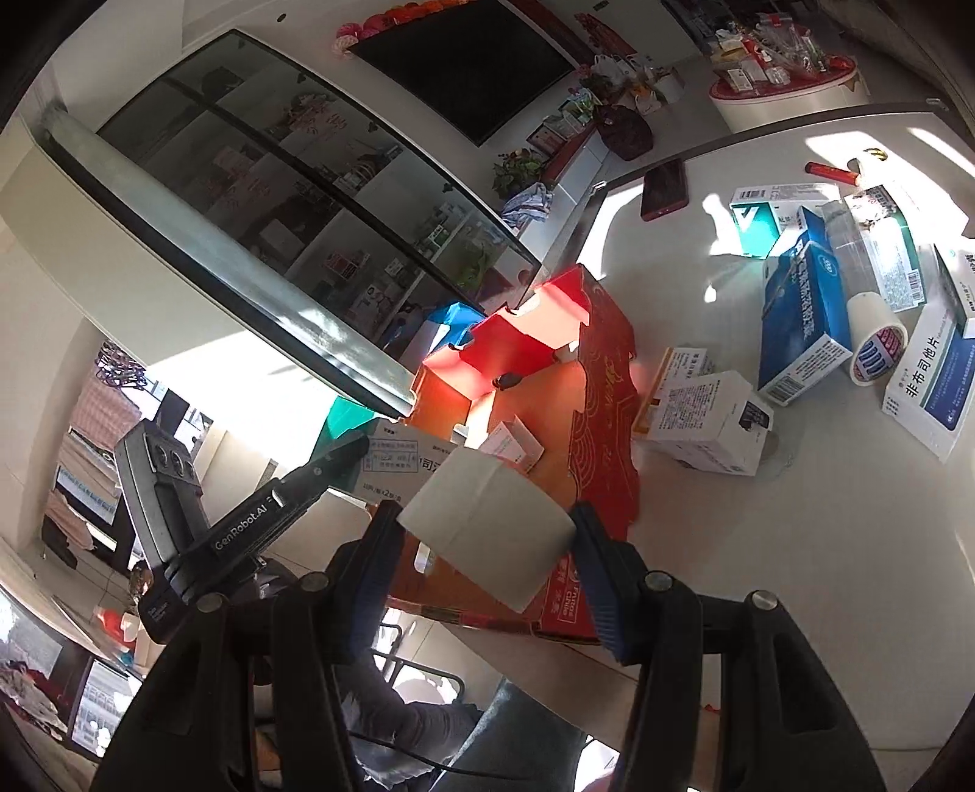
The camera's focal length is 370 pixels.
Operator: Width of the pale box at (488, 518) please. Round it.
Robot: 3 cm
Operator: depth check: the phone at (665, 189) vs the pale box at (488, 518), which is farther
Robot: the phone
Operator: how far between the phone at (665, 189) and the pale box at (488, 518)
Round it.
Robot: 54 cm
